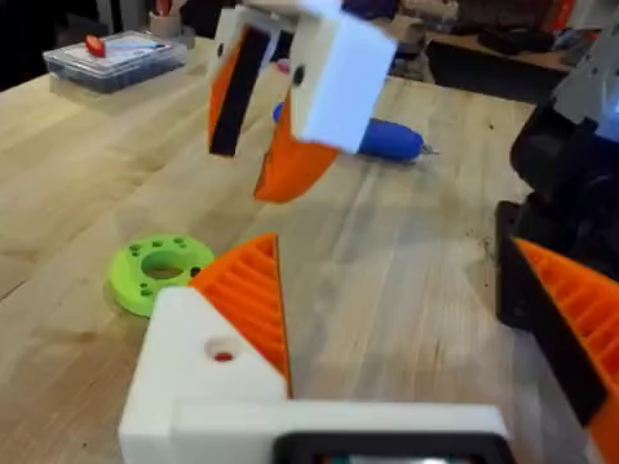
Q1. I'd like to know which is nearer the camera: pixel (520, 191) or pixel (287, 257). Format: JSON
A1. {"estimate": "pixel (287, 257)"}

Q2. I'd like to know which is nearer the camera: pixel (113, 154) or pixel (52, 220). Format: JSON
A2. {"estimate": "pixel (52, 220)"}

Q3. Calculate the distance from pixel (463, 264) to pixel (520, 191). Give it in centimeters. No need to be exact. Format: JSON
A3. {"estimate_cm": 19}

